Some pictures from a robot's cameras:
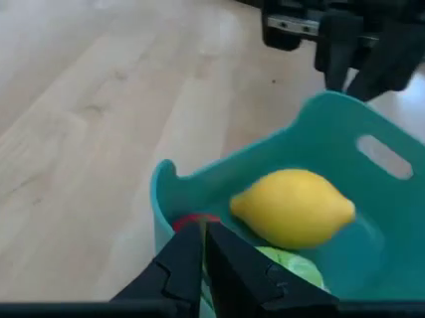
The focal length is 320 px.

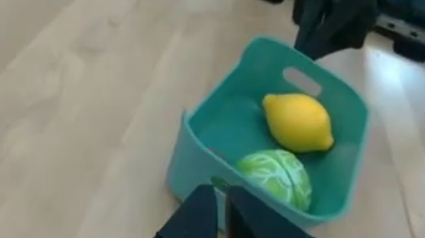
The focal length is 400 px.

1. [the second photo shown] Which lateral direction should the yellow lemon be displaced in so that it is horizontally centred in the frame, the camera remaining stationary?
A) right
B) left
B) left
